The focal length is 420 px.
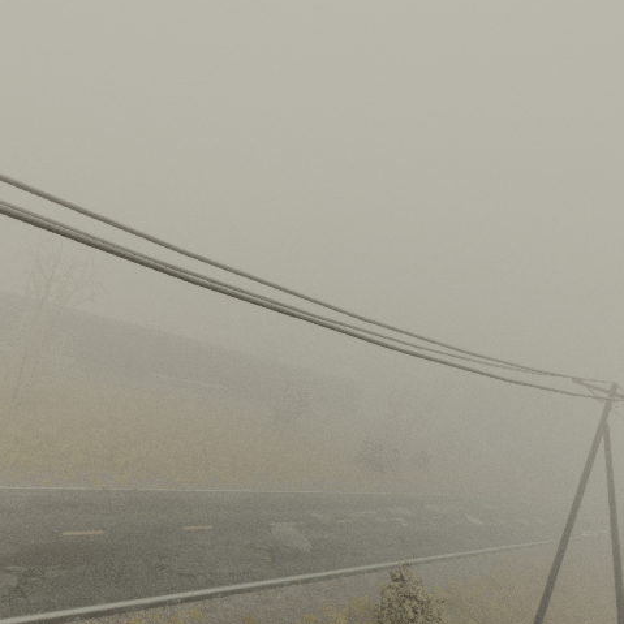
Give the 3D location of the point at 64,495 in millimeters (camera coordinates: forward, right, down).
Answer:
(18252, -10904, 8000)

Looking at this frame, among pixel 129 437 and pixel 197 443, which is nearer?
pixel 129 437

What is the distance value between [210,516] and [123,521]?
4.47 m

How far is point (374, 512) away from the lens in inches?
1165

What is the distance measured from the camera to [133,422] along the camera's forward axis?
98.2ft

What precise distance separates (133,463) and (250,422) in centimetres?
1785

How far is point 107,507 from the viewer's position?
18541 mm

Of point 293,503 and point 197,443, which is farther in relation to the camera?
point 197,443

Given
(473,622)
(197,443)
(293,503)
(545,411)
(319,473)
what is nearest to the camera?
(473,622)

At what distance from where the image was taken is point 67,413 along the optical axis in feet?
88.9

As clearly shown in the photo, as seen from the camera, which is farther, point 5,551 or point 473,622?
point 473,622

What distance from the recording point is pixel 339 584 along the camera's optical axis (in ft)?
65.9

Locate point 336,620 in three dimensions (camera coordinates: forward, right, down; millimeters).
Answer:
(16935, 808, 11525)

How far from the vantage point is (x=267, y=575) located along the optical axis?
18.4 metres

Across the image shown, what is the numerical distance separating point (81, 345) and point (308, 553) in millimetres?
26483

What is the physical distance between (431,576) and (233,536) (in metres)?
11.4

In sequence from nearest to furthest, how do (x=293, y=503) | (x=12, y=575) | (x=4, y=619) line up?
(x=4, y=619) → (x=12, y=575) → (x=293, y=503)
